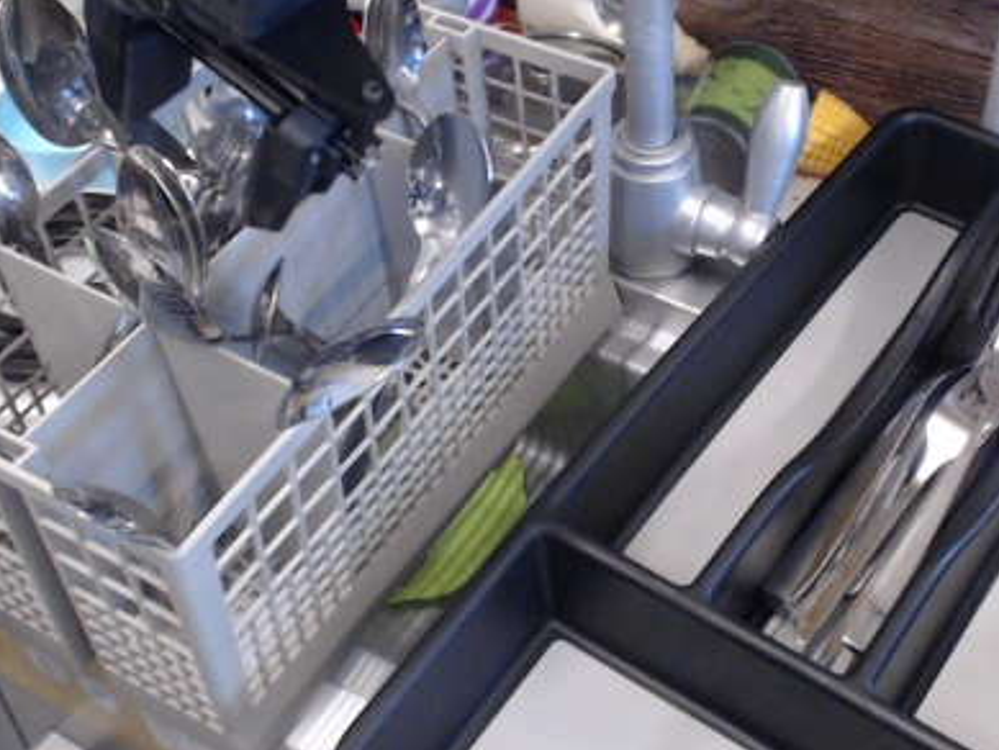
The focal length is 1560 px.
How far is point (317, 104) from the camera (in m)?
0.40
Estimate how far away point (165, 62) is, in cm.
44.8
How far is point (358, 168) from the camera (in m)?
0.41
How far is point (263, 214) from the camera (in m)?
0.43
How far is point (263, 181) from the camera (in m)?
0.42
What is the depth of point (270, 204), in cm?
42.6
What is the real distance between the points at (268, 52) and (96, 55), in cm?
6.8
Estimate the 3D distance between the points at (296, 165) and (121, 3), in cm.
6.4
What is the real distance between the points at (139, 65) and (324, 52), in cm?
7.1
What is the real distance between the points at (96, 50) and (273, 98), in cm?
5.8
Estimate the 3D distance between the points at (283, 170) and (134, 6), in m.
0.06
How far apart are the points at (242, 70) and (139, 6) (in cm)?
3.5
